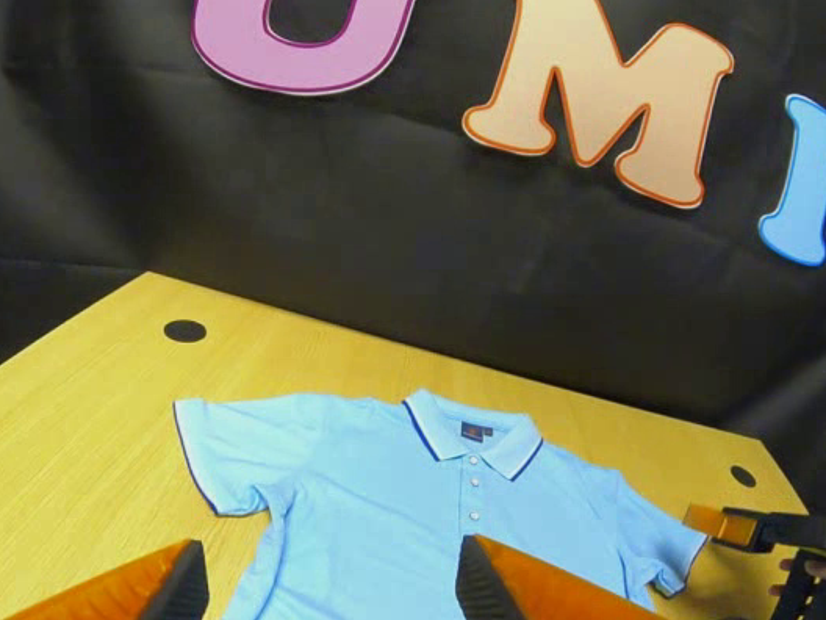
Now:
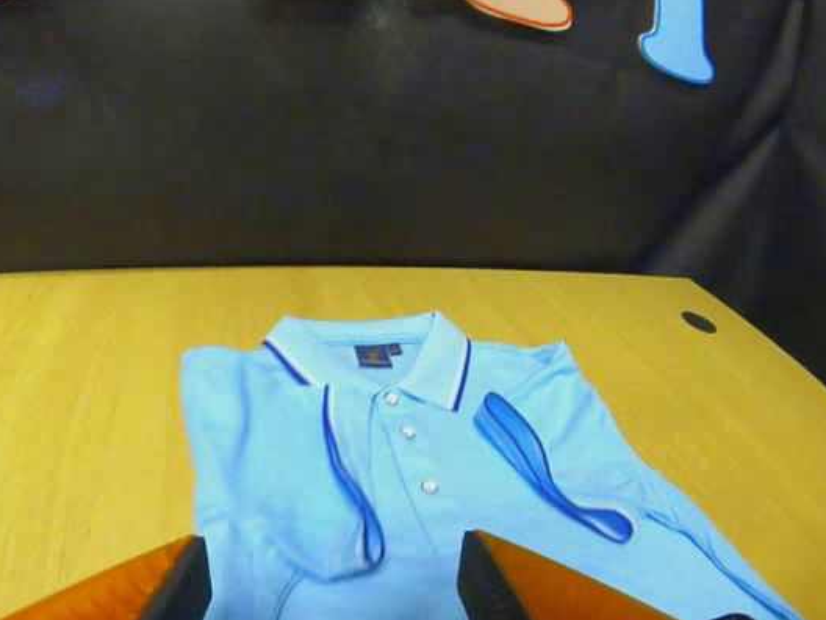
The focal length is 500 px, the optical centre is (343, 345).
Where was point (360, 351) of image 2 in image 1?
[464, 426]
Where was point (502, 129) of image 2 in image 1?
[626, 284]
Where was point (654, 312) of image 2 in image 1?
[708, 458]
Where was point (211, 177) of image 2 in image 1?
[402, 274]
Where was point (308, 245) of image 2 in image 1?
[456, 340]
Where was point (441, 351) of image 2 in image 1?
[519, 441]
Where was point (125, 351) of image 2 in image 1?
[304, 380]
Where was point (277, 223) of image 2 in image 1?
[439, 319]
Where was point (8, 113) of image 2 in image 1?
[266, 184]
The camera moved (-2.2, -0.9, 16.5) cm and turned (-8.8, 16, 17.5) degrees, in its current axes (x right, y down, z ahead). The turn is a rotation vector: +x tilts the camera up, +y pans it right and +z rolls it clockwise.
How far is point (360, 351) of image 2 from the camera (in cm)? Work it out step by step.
Match in image 1: (464, 426)
Lens distortion: too large to triangulate
Depth by eye: about 41.2 cm
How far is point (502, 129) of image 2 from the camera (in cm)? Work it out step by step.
Match in image 1: (626, 284)
Lens distortion: too large to triangulate
Depth by eye: about 46.1 cm
